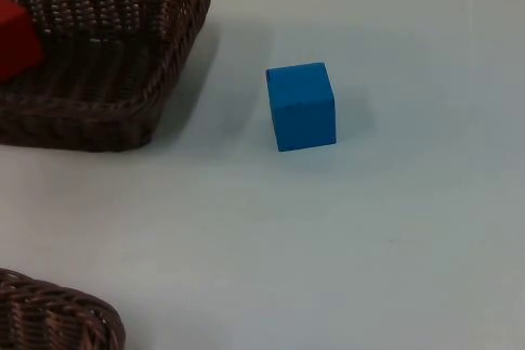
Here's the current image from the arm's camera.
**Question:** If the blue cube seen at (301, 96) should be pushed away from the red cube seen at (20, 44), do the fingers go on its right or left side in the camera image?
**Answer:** left

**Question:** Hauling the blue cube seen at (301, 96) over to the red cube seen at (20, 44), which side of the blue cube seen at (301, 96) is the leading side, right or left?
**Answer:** left

